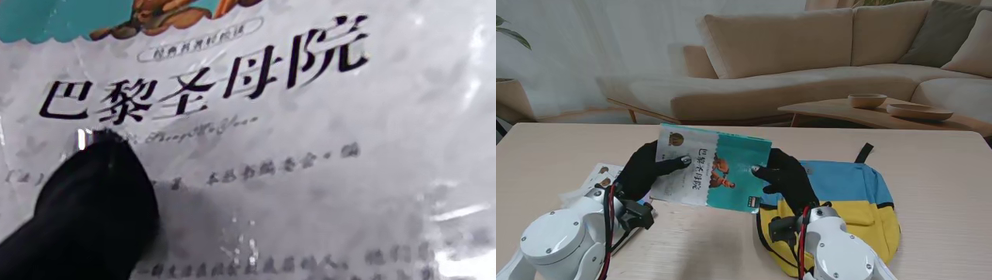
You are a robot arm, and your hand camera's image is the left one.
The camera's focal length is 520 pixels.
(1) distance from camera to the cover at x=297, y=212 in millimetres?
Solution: Along the camera's viewing axis, the cover at x=297, y=212 is 100 millimetres out.
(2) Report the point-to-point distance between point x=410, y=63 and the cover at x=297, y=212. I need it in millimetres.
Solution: The distance of point x=410, y=63 from the cover at x=297, y=212 is about 40 millimetres.
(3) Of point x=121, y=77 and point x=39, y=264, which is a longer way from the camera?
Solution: Of point x=121, y=77 and point x=39, y=264, the one sitting further away is point x=121, y=77.
